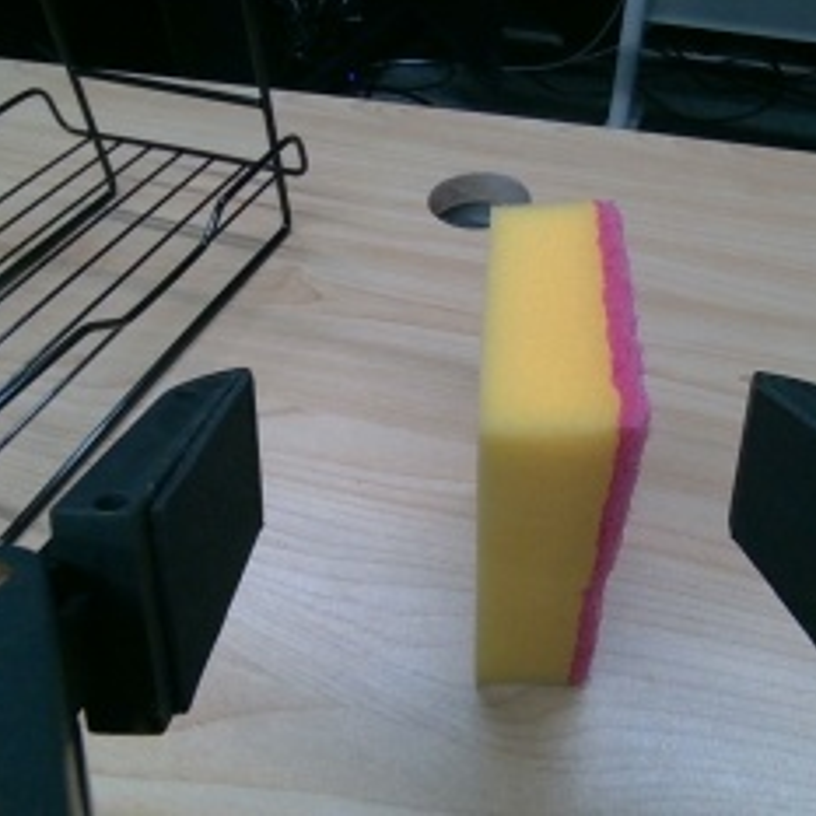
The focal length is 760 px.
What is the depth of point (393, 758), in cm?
19.8
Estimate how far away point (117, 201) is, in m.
0.386
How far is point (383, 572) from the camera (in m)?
0.236
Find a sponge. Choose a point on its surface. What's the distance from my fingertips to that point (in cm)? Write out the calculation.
Where the fingertips would meet: at (496, 439), depth ~ 11.2 cm
Sponge: at (565, 404), depth ~ 13.3 cm
Ahead = object depth - fingertip depth = 13.3 - 11.2 = 2.1 cm
Right of the fingertips ~ 1.4 cm
Down from the fingertips ~ -0.5 cm
Distance = sqrt(ahead**2 + right**2 + down**2) = sqrt(2.1**2 + 1.4**2 + (-0.5)**2) = 2.6 cm
